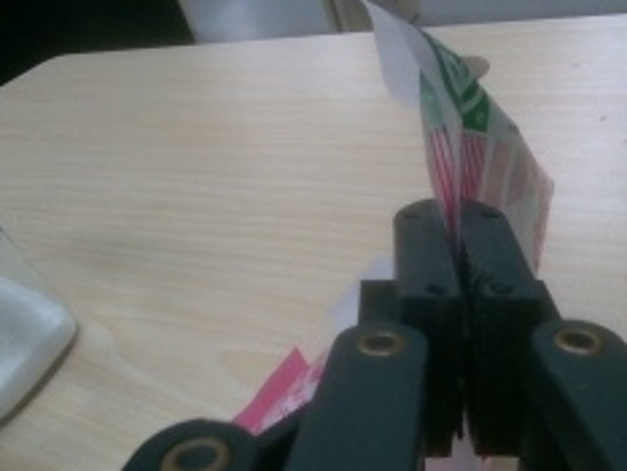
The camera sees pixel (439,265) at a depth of 0.086 m.
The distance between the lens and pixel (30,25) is 1.107 m.
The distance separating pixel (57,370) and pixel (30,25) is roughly 1.003 m.
